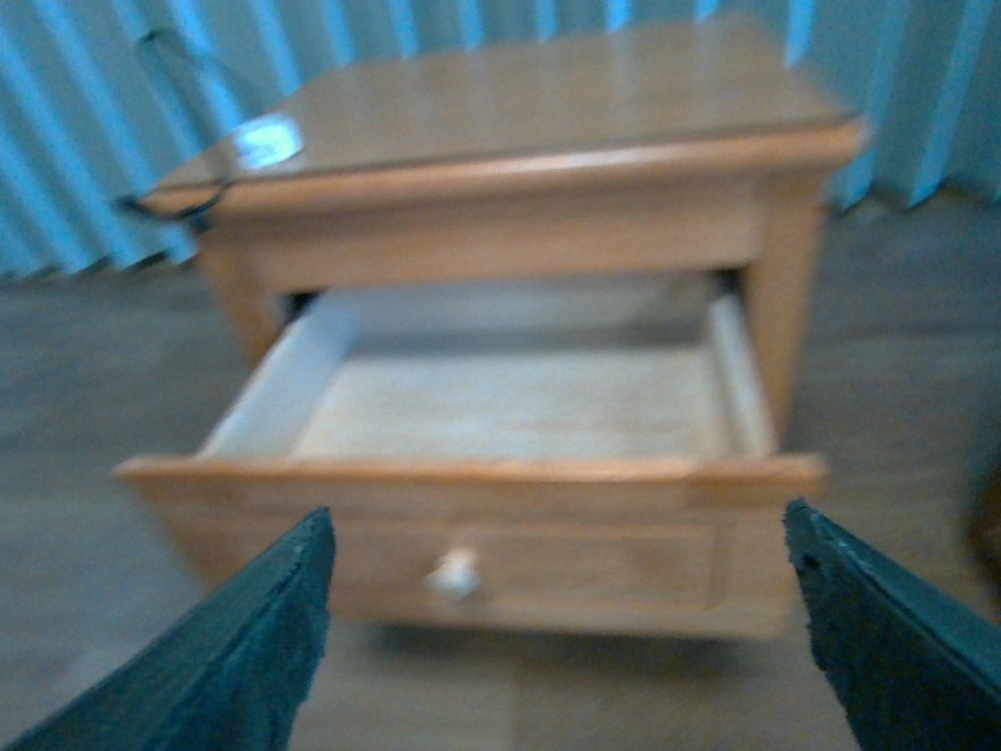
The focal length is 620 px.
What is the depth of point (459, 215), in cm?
43.6
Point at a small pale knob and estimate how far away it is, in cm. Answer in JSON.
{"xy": [457, 574], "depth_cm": 34.5}
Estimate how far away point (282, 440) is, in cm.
48.9
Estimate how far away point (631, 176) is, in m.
0.393
